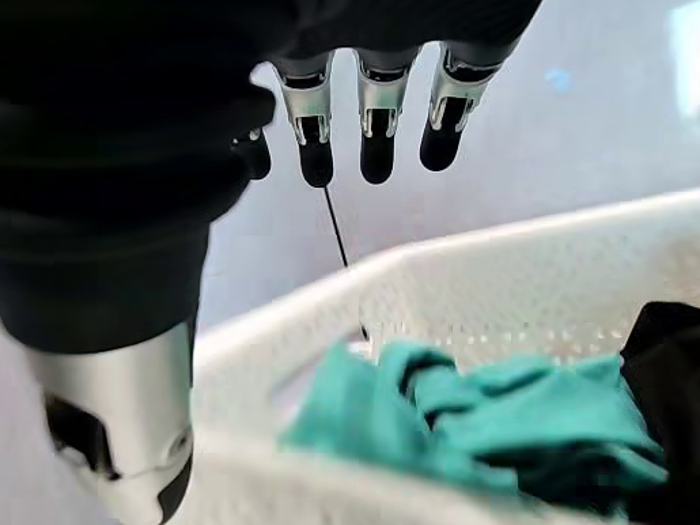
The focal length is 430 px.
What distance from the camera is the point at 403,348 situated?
0.735ft

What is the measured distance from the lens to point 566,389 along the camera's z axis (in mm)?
187

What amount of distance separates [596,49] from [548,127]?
7.8 cm

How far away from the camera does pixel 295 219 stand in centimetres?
60.0

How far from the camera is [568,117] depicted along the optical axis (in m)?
0.445

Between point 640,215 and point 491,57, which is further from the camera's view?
point 640,215

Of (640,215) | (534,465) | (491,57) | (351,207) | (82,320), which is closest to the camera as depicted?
(82,320)

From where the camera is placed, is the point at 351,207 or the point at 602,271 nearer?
the point at 602,271

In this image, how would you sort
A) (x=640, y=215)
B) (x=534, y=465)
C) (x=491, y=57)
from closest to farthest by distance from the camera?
1. (x=491, y=57)
2. (x=534, y=465)
3. (x=640, y=215)

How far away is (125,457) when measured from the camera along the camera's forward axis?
0.214ft

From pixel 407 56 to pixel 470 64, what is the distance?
0.059 ft

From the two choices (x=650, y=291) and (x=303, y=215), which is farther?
(x=303, y=215)

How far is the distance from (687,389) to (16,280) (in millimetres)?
238

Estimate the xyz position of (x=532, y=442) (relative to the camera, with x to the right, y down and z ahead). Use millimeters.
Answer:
(71, 70, 167)

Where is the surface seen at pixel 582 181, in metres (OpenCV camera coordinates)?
(0.237, -0.082, 0.449)

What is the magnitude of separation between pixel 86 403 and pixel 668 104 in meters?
0.512

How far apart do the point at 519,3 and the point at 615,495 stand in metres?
0.171

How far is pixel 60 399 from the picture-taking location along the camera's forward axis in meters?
0.059

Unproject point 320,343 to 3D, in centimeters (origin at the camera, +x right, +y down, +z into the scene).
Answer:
(-1.7, 4.5, 23.7)

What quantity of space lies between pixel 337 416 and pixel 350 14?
0.414ft

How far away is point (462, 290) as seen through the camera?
299mm

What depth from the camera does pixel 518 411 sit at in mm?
180

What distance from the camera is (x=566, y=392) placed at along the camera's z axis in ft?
0.607
